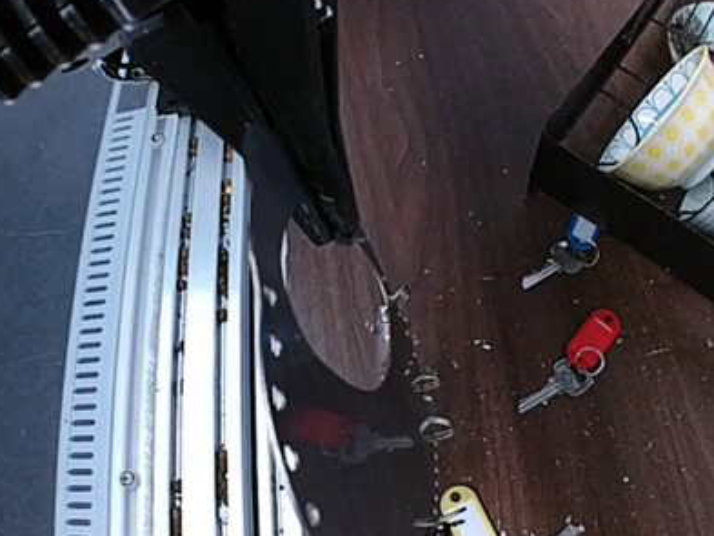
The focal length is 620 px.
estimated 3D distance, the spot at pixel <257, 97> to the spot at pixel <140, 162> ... 364 mm.
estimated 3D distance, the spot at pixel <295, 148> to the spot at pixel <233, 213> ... 306 mm.
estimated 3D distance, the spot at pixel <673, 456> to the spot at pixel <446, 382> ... 155 mm.
